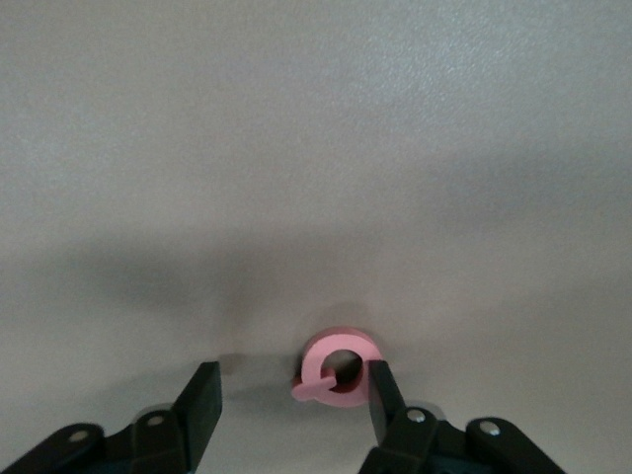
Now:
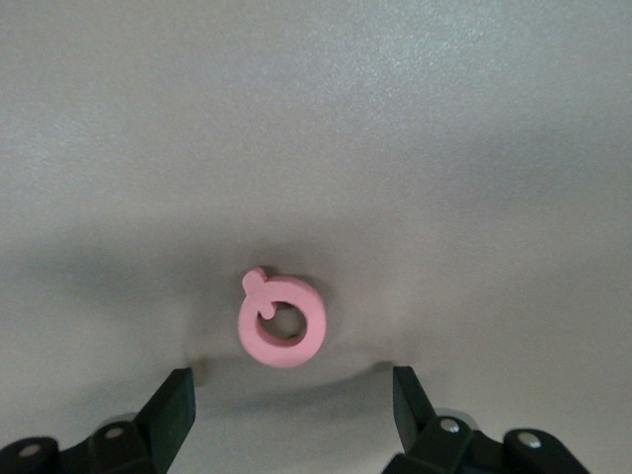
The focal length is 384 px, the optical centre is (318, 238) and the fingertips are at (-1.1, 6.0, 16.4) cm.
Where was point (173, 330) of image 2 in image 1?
[202, 325]
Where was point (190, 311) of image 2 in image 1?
[217, 311]
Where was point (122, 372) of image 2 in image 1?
[154, 366]
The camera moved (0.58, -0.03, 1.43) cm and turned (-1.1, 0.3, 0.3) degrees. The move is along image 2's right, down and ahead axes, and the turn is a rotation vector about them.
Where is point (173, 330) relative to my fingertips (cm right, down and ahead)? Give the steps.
Match in image 1: (202, 325)
Lens distortion: small
Without the rotation = (202, 325) rotated by (1.1, -0.3, -0.3) degrees = (201, 318)
Parallax in x = 201 - 173 = 28 px
Pixels from centre = 201 - 318 = -117 px
Depth = (focal length × move right - pixels from centre × move ahead) / parallax = (384 × 0.58 - (-117) × 1.43) / 28 = (222.72 - (-167.31)) / 28 = 390.03 / 28 = 13.9 cm
Right of the camera = (x - centre x) × depth / focal length = (173 - 318) × 13.9 / 384 = -5.2 cm
Down from the camera = (y - centre y) × depth / focal length = (330 - 238) × 13.9 / 384 = 3.3 cm
Offset = (right, down, depth) - fingertips = (-5.2, 3.3, 13.9) - (-1.1, 6.0, 16.4) = (-4.1, -2.7, -2.5) cm
Between the fingers? no
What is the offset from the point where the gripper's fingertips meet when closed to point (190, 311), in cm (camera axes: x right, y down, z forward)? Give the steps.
Match in image 1: (217, 311)
Lens distortion: small
Without the rotation = (217, 311) rotated by (1.1, -0.3, -0.3) degrees = (216, 304)
Parallax in x = 216 - 190 = 26 px
Pixels from centre = 216 - 318 = -102 px
Depth = (focal length × move right - pixels from centre × move ahead) / parallax = (384 × 0.58 - (-102) × 1.43) / 26 = (222.72 - (-145.86)) / 26 = 368.58 / 26 = 14.2 cm
Right of the camera = (x - centre x) × depth / focal length = (190 - 318) × 14.2 / 384 = -4.7 cm
Down from the camera = (y - centre y) × depth / focal length = (311 - 238) × 14.2 / 384 = 2.7 cm
Offset = (right, down, depth) - fingertips = (-4.7, 2.7, 14.2) - (-1.1, 6.0, 16.4) = (-3.6, -3.3, -2.2) cm
Between the fingers? no
